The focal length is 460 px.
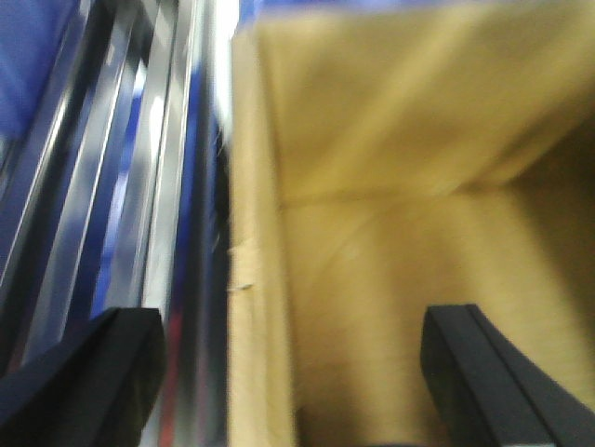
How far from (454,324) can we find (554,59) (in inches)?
10.70

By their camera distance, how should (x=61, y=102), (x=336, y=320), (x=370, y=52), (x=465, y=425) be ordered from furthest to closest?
(x=61, y=102), (x=336, y=320), (x=370, y=52), (x=465, y=425)

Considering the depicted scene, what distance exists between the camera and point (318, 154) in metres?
0.358

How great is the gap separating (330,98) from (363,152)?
0.068 meters

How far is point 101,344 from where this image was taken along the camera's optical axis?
0.318 ft

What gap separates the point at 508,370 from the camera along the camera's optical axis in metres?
0.084

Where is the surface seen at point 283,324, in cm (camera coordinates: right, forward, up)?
(-0.2, 18.4, -4.9)

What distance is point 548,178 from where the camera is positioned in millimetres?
412

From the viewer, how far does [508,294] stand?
36.6 cm

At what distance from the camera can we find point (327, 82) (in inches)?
11.68

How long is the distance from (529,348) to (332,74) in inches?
9.57

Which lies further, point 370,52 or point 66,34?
point 66,34

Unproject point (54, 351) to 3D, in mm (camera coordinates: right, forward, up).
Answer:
(-45, 89, -29)

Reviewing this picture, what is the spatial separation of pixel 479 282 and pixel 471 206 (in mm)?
74

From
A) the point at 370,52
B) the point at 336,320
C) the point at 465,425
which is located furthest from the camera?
the point at 336,320

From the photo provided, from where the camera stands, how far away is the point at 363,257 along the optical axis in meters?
0.383

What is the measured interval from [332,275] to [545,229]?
0.632 feet

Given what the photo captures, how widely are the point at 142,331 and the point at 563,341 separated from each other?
34.6 centimetres

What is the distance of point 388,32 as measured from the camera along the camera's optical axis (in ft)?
0.892

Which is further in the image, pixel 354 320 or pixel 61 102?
pixel 61 102

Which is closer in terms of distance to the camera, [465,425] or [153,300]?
[465,425]

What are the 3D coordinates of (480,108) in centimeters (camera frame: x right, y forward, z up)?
(14.0, 33.5, 6.8)

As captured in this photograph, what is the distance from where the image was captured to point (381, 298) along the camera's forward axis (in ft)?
1.193
